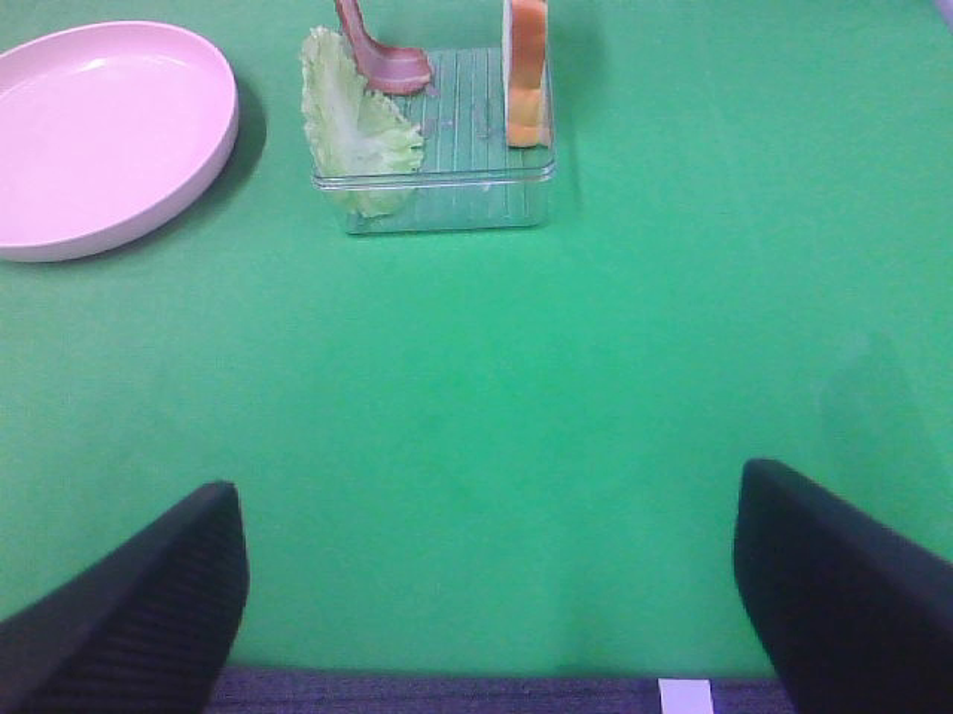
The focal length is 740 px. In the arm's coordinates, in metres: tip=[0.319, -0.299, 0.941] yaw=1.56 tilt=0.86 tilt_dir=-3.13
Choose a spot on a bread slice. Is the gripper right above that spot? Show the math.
Bread slice: pixel (521, 48)
Going straight down, the gripper lands at: (477, 653)
Offset right in the picture ≈ 0.027 m
Offset up in the picture ≈ 0.295 m
Picture right, in the arm's axes = (cos(yaw), sin(yaw)) = (cos(1.56), sin(1.56)) = (0.011, 1.000)
Picture up, in the arm's axes = (-sin(yaw), cos(yaw)) = (-1.000, 0.011)
Move = offset right × picture right + offset up × picture up = 0.027 × (0.011, 1.000) + 0.295 × (-1.000, 0.011) = (-0.295, 0.030) m
Goal = tip + move = (0.319, -0.299) + (-0.295, 0.030) = (0.024, -0.269) m
Length of the move = √((-0.295)² + 0.030²) = 0.297 m
Lined up (within 0.02 m)? 0.297 ≥ 0.02, so no
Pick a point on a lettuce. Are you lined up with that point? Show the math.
Lettuce: pixel (359, 134)
Going straight down, the gripper lands at: (477, 653)
Offset right in the picture ≈ -0.069 m
Offset up in the picture ≈ 0.294 m
Picture right, in the arm's axes = (cos(yaw), sin(yaw)) = (cos(1.56), sin(1.56)) = (0.011, 1.000)
Picture up, in the arm's axes = (-sin(yaw), cos(yaw)) = (-1.000, 0.011)
Move = offset right × picture right + offset up × picture up = -0.069 × (0.011, 1.000) + 0.294 × (-1.000, 0.011) = (-0.295, -0.066) m
Goal = tip + move = (0.319, -0.299) + (-0.295, -0.066) = (0.024, -0.365) m
Length of the move = √((-0.295)² + (-0.066)²) = 0.302 m
Lined up (within 0.02 m)? 0.302 ≥ 0.02, so no
